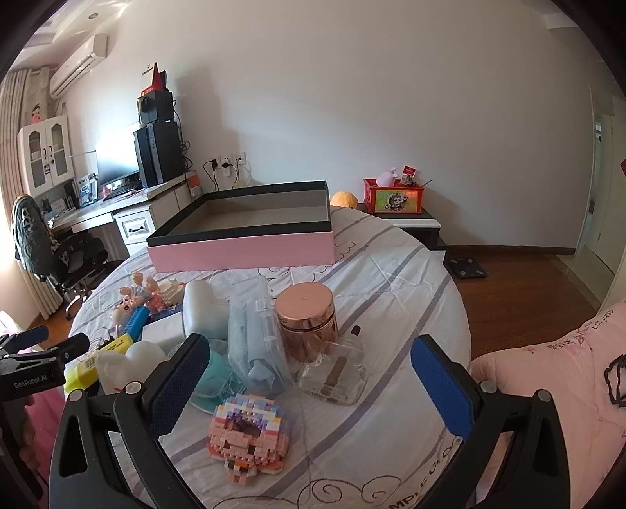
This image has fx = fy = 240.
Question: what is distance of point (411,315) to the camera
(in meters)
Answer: 0.22

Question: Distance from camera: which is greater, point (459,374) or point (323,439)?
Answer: point (323,439)

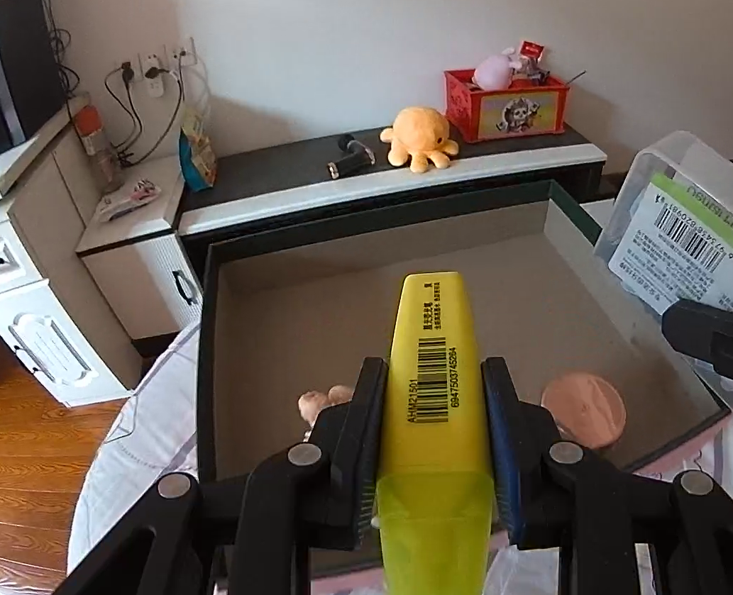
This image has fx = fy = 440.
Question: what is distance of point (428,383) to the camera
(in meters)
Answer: 0.11

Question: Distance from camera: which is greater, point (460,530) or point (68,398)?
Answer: point (68,398)

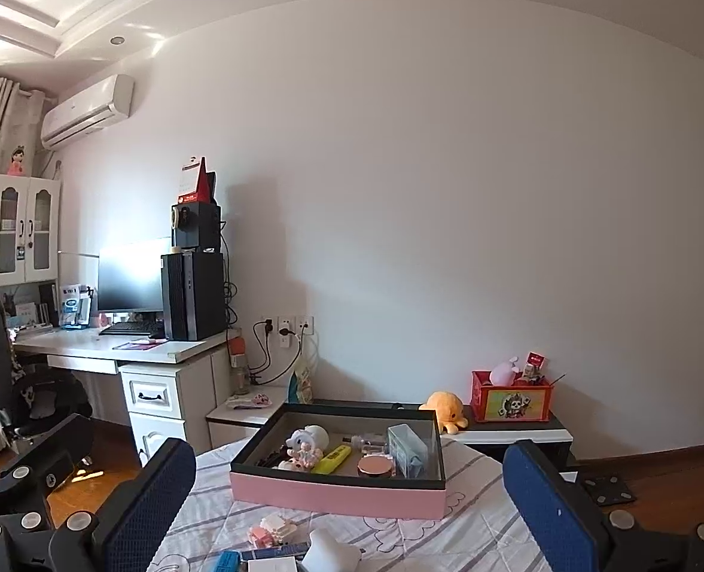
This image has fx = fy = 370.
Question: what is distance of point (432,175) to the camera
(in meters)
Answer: 1.60

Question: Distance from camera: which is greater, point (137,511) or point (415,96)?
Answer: point (415,96)

